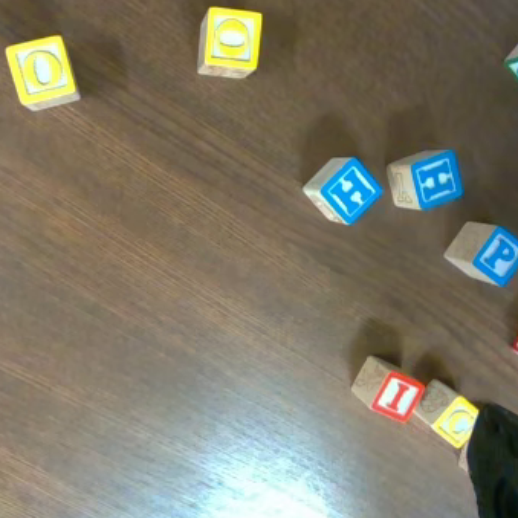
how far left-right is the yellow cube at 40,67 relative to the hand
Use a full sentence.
The side-to-side move that centers the gripper on the yellow cube at 40,67 is 8cm left.
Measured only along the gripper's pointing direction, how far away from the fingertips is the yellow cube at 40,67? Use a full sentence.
The axial distance from the jaws to the yellow cube at 40,67 is 21cm.
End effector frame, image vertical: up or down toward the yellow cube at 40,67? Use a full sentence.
In the wrist camera image, pointing straight at the yellow cube at 40,67 requires the gripper to move up.
